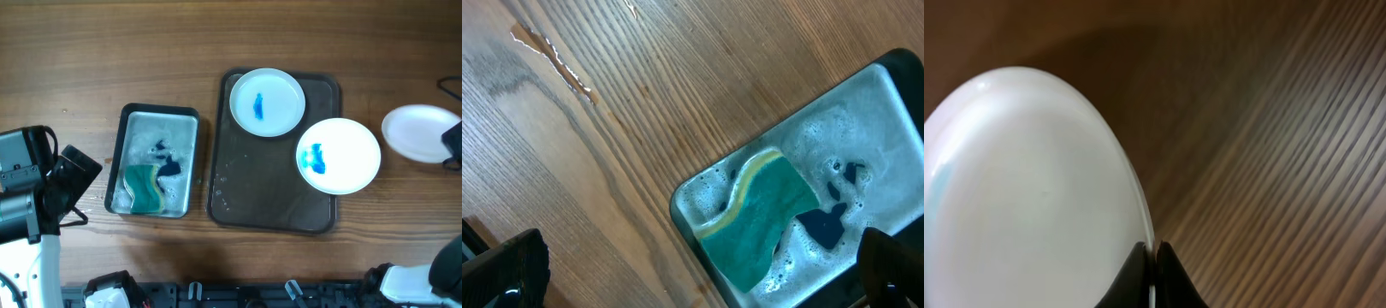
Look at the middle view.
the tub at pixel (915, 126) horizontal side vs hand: right
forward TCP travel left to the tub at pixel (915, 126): 231 mm
